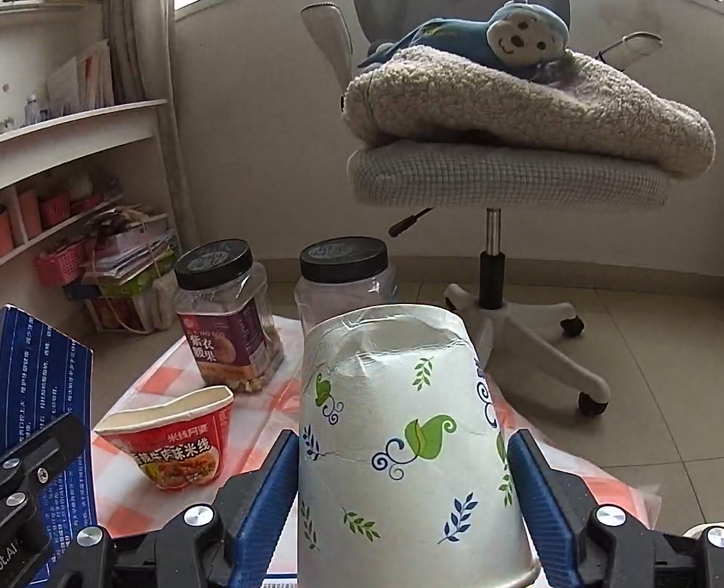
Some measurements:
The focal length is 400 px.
* **excess range of the point at (552, 238) relative to the point at (640, 542):** 1.121 metres
* **the point at (670, 562) camera depth:** 0.050 metres
* **the point at (263, 250) camera distance:** 1.411 metres
* **camera depth of the point at (620, 220):** 1.081 metres
* **farther of the point at (527, 480) and the point at (557, 207):** The point at (557, 207)
